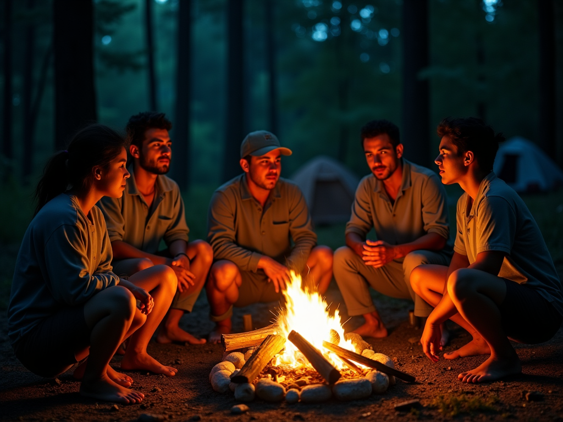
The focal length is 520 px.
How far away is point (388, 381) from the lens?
10.6ft

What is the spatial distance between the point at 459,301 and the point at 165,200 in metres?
2.62

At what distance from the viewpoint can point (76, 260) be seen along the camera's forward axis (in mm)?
3004

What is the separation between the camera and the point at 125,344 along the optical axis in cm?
413

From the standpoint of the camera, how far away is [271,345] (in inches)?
136

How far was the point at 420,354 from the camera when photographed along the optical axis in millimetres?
4004

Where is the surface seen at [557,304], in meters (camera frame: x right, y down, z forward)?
(1.76, 0.60, 3.33)

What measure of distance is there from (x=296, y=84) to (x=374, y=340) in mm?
21378

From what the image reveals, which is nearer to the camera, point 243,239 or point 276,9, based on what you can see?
point 243,239

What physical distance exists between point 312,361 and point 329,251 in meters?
1.57

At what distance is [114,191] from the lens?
3371 millimetres

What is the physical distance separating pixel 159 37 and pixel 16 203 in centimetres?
3583

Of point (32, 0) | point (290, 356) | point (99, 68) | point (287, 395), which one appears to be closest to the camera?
point (287, 395)

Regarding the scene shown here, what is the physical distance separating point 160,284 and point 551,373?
2.66 meters

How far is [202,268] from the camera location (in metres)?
4.46

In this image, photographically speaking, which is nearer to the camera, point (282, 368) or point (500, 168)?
point (282, 368)

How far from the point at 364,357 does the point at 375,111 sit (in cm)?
1918

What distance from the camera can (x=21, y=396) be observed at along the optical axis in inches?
127

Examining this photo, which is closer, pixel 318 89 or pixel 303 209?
pixel 303 209

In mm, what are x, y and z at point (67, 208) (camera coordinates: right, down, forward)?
(-1264, -15, 3086)

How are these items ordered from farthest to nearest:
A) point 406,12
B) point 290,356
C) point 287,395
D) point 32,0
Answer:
point 32,0
point 406,12
point 290,356
point 287,395

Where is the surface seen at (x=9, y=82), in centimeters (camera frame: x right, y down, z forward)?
(-854, -404, 1634)

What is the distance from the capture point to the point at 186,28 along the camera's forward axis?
53.0 ft
